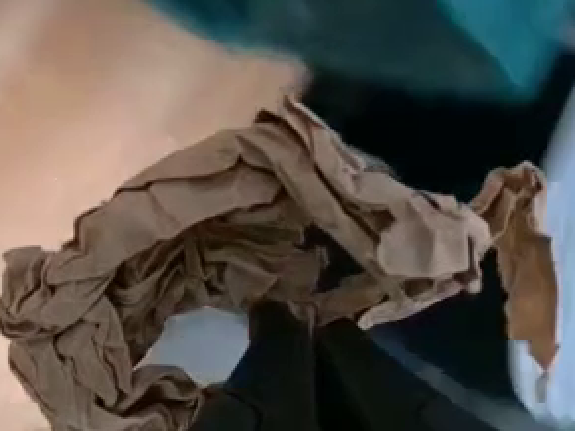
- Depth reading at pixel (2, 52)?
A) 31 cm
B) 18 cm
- A) 31 cm
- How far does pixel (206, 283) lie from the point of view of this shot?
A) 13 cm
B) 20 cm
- A) 13 cm
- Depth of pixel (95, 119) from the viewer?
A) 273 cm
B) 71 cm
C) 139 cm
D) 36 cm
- D) 36 cm
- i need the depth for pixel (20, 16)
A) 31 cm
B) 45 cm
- A) 31 cm
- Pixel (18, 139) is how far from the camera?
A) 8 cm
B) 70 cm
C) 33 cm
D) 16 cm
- C) 33 cm
